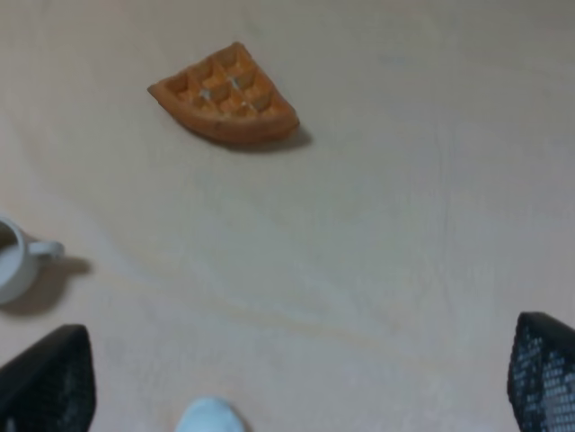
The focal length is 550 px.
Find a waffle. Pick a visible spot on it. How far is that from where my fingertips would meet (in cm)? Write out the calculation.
Where the fingertips would meet: at (300, 353), depth ~ 12.0 cm
Waffle: at (222, 96), depth ~ 41.3 cm
Ahead = object depth - fingertip depth = 41.3 - 12.0 = 29.3 cm
Right of the fingertips ~ -5.3 cm
Down from the fingertips ~ -12.0 cm
Total distance = sqrt(ahead**2 + right**2 + down**2) = sqrt(29.3**2 + (-5.3)**2 + (-12.0)**2) = 32.1 cm
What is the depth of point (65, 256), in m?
0.39
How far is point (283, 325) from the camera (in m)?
0.40
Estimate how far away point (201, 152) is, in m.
0.43
